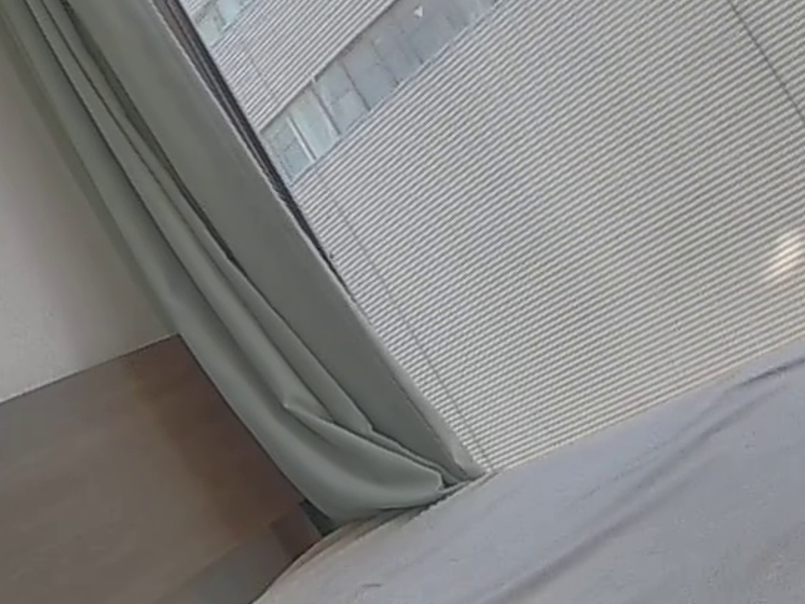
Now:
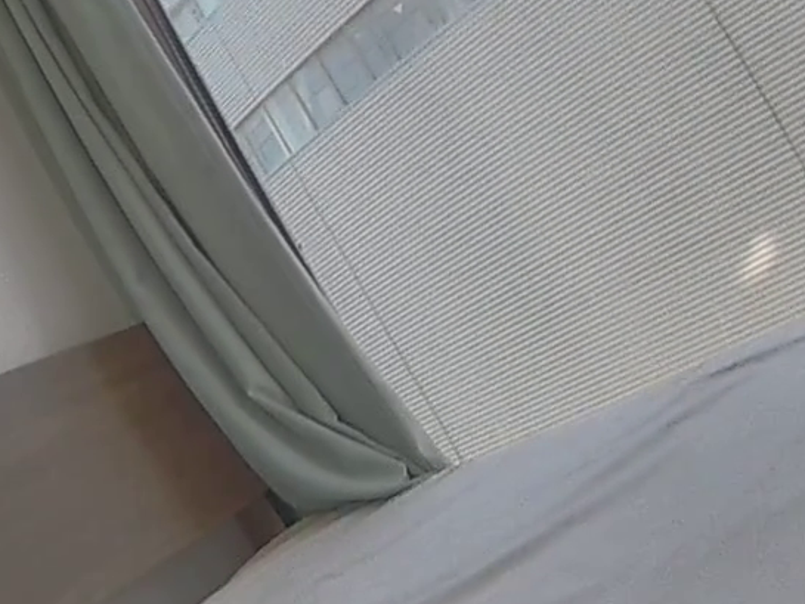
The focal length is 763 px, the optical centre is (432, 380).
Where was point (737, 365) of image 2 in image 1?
[771, 367]
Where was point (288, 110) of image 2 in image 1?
[312, 116]
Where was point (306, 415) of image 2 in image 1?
[339, 422]
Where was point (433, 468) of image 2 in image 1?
[468, 477]
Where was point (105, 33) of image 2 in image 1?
[129, 46]
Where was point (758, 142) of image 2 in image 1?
[786, 141]
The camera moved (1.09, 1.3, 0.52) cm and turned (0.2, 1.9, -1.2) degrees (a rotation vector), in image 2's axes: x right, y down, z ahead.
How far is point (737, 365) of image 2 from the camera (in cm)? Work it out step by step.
In image 1: (771, 367)
Lens distortion: too large to triangulate
Depth by eye ≈ 82.5 cm
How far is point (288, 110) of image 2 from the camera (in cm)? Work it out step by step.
In image 1: (312, 116)
Lens distortion: too large to triangulate
Depth by eye ≈ 125.4 cm
